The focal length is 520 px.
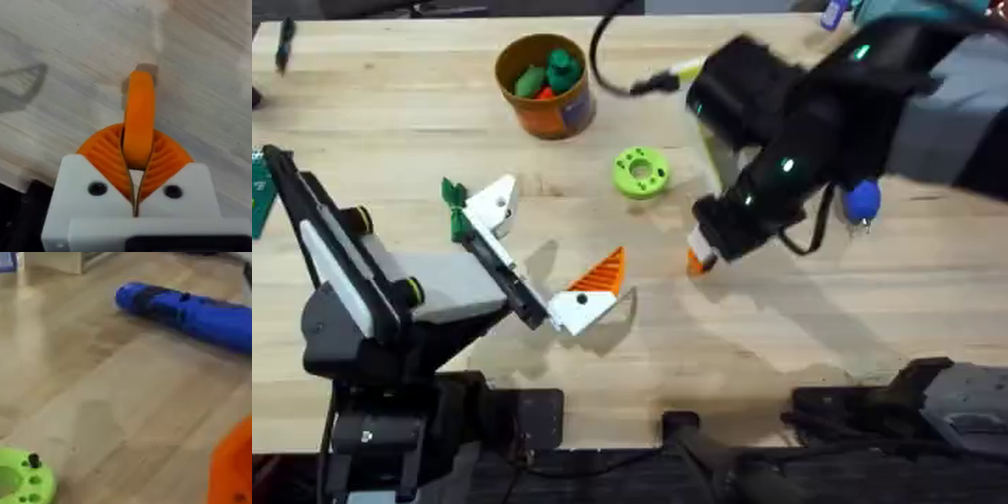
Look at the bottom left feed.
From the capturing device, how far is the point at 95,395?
52.7cm

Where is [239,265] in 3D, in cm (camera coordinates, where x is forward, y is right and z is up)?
(82.8, 16.1, 16.1)

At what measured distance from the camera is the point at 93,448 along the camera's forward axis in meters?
0.457

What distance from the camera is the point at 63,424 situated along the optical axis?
485mm

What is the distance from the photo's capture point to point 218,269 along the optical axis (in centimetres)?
81.7

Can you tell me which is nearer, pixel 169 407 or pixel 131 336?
pixel 169 407

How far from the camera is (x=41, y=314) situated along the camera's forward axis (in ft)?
2.250

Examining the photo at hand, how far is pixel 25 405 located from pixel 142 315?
8.61 inches

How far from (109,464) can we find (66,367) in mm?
167

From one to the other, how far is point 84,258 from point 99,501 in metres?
0.485

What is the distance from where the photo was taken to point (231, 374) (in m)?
0.570

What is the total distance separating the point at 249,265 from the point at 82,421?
0.248 meters

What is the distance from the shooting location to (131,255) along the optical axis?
34.00 inches

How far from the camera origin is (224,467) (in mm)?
350

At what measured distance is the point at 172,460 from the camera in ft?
1.477

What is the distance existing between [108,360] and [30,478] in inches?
8.83

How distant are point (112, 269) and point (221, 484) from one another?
0.522m

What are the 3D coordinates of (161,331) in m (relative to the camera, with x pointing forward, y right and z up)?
(0.647, 0.039, 0.054)

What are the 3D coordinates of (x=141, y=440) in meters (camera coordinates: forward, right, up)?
(0.470, 0.013, -0.056)
